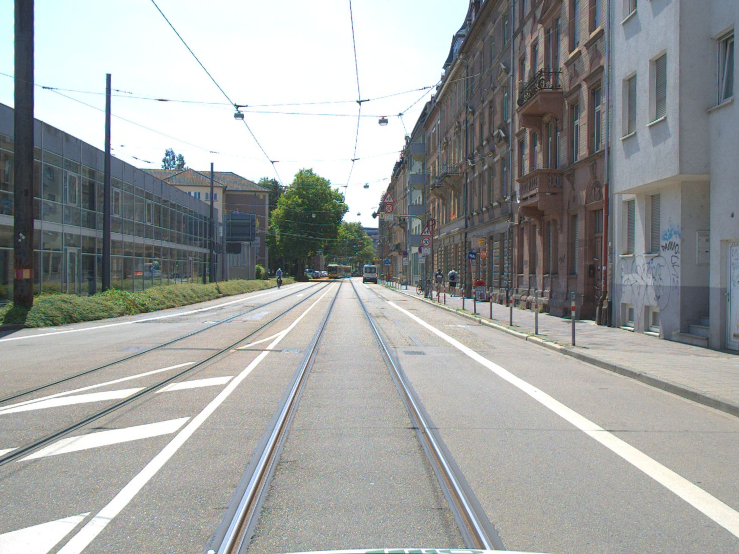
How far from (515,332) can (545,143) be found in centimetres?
1085

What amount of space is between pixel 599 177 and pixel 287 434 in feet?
56.9

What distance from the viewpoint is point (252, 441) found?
6.80 metres

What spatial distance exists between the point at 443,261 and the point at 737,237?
42871 millimetres

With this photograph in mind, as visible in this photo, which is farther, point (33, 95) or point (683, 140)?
point (33, 95)

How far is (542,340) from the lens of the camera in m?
17.3

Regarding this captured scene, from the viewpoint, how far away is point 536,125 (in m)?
28.6

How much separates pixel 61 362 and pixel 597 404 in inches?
337

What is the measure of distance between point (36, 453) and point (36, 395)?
307 cm

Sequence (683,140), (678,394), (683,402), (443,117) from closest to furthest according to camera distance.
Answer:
(683,402) → (678,394) → (683,140) → (443,117)

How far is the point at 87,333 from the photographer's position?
1900cm

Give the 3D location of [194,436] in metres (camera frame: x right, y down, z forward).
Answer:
(-1.63, 1.42, 7.00)

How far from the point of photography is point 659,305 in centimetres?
1798

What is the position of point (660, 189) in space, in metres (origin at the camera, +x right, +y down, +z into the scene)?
(7.00, -2.00, 17.83)

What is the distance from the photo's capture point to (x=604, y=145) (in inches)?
858

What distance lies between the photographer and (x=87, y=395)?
9.08 m

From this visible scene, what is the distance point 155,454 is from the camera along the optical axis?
6298mm

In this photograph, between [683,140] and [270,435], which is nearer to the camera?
[270,435]

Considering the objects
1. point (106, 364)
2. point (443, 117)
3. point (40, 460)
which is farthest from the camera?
point (443, 117)

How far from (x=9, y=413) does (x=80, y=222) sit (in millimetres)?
28707

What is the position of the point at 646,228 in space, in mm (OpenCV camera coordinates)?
(6993, -1176, 18661)

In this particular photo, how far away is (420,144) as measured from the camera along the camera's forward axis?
70.7 metres

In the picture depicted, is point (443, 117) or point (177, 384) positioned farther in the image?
point (443, 117)
